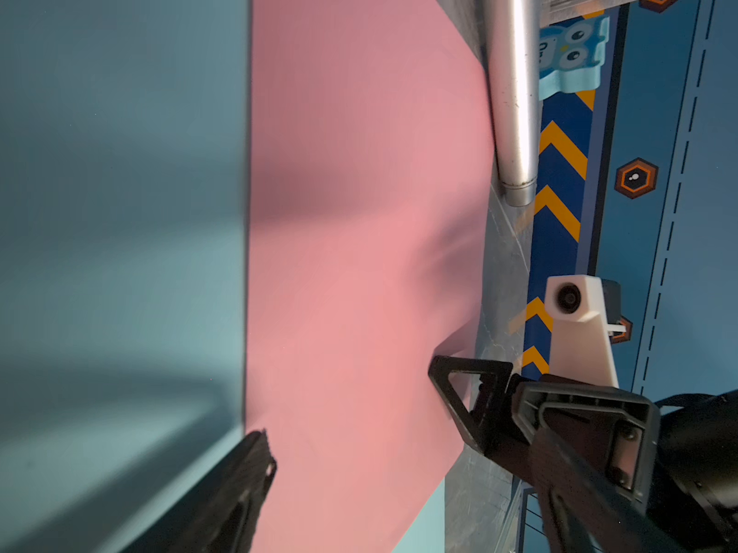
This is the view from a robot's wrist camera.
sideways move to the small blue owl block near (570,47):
12.4 centimeters to the right.
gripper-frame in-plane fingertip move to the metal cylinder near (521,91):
8.2 centimeters to the right, then 9.6 centimeters up.
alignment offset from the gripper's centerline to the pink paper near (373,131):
1.3 centimeters to the left, then 7.8 centimeters up.
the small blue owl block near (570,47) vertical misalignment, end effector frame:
12.3 centimeters up.
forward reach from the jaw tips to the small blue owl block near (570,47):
21.1 centimeters.
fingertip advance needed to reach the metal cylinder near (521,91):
18.2 centimeters.
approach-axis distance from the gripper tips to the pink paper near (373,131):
8.4 centimeters.
